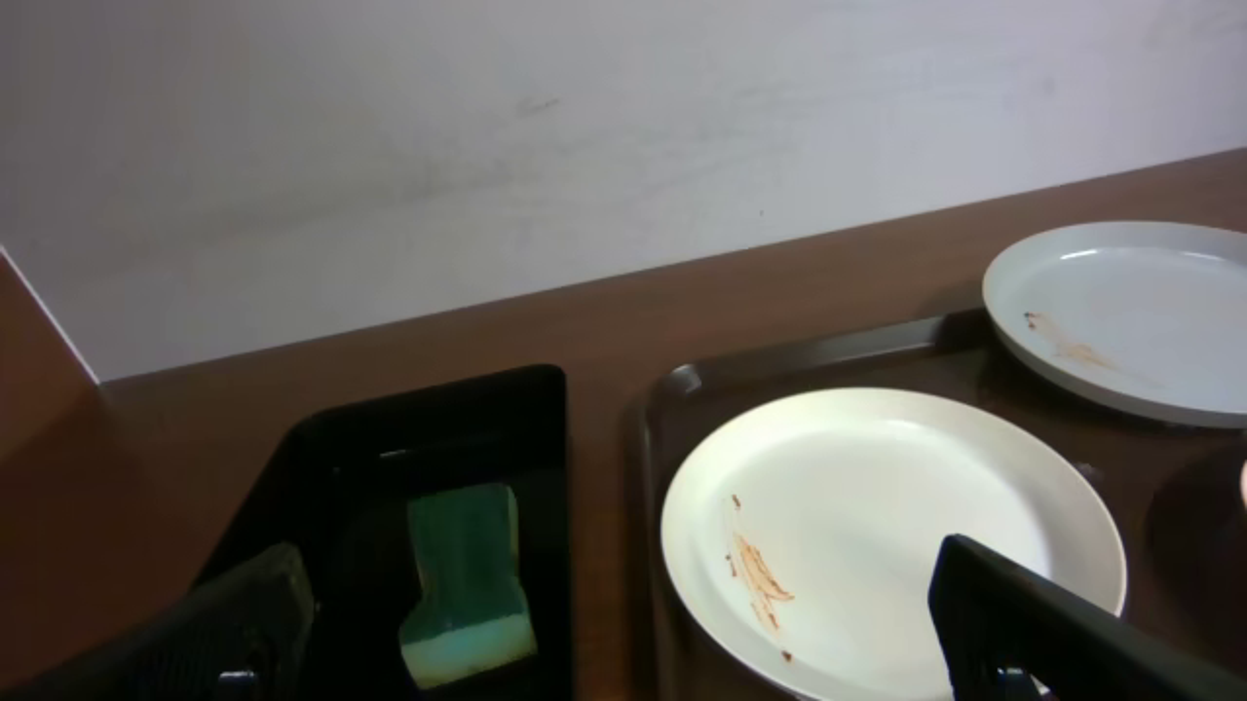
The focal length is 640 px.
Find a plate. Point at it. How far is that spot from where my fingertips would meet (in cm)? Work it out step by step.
Where the fingertips would meet: pixel (620, 575), depth ≈ 9.5 cm
Plate: pixel (821, 495), depth ≈ 32.6 cm
Ahead = object depth − fingertip depth = 32.6 − 9.5 = 23.1 cm
Right of the fingertips ≈ 10.1 cm
Down from the fingertips ≈ 4.0 cm
Straight-line distance = √(ahead² + right² + down²) = √(23.1² + 10.1² + 4.0²) = 25.5 cm
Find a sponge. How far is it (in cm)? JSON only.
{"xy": [464, 631], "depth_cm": 26.4}
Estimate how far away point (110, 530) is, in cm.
43.3
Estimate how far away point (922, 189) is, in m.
0.610
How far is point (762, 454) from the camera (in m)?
0.353
